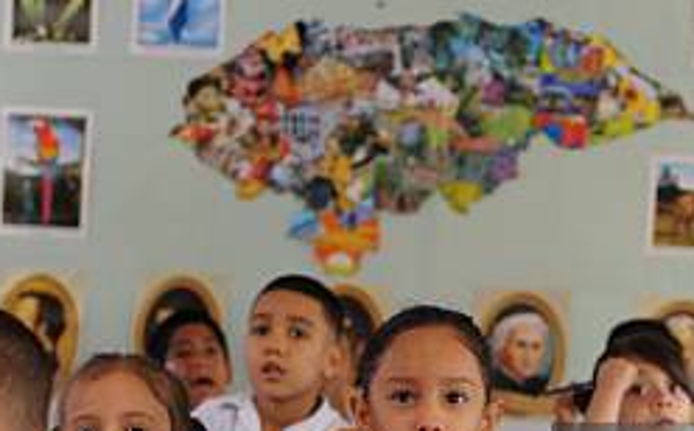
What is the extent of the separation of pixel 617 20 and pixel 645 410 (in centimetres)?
143

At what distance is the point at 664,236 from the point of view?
5.18m

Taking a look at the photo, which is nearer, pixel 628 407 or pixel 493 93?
pixel 628 407

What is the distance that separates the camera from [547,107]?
5.23 m

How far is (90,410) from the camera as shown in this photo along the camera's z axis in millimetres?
3085

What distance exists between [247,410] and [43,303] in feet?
3.66

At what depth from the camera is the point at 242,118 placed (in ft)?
17.6

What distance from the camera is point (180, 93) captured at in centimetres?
540

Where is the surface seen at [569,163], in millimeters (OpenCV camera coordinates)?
(520, -121, 5214)

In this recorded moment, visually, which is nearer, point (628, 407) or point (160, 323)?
point (628, 407)

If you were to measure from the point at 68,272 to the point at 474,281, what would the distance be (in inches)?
39.4

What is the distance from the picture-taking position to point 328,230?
17.5 feet

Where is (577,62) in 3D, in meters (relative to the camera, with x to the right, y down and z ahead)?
(0.54, -0.36, 5.22)

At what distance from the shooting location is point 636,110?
519cm

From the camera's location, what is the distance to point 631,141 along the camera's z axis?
519cm

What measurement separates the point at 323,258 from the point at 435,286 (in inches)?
10.9

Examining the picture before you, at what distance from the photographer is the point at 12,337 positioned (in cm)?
155

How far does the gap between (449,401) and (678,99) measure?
244 centimetres

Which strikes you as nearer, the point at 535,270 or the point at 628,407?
the point at 628,407

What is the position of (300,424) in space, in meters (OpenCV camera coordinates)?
(-0.09, 0.41, 4.36)

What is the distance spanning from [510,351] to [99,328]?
3.31ft
